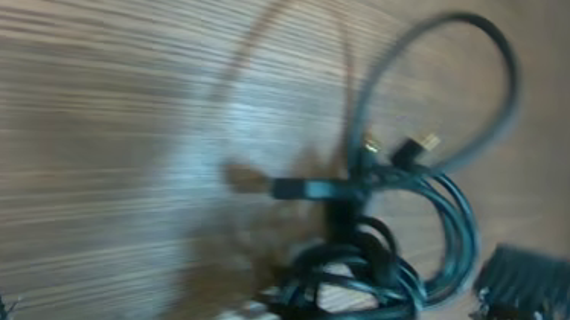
**Question:** Answer this for the image: the spot at pixel (182, 194) closer to the camera than the spot at pixel (14, 112)? Answer in JSON.
**Answer:** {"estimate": false}

**Question:** what is distance of the spot at pixel (105, 179) to the camera
(Unit: centimeters) Answer in JSON.
**Answer:** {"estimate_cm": 19.4}

**Question:** Which has the larger depth value, the spot at pixel (302, 110) or the spot at pixel (136, 54)? Answer in JSON.
**Answer:** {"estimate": "spot at pixel (302, 110)"}

**Question:** Work out how far the spot at pixel (14, 112) is from the spot at pixel (153, 48). (Unit: centimeters) Answer in JSON.
**Answer:** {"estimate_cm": 6.1}

**Question:** Give the 3D distance separating the spot at pixel (302, 110) and the spot at pixel (14, 119). (Unit: centimeters) Answer in JSON.
**Answer:** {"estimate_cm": 15.2}

